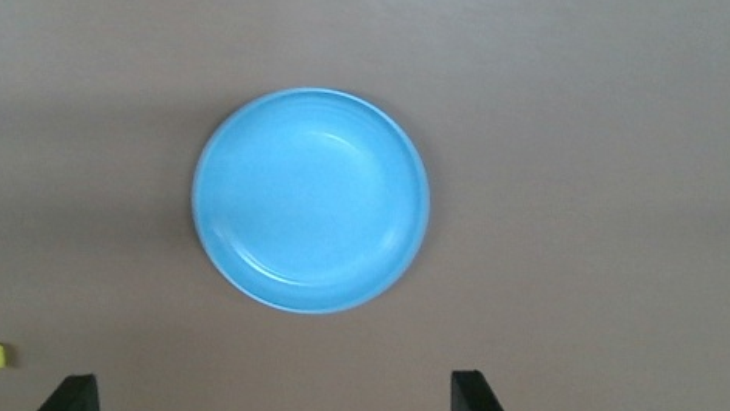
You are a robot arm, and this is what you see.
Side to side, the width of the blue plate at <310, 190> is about 20.0 cm.
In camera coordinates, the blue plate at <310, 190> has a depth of 52.5 cm.
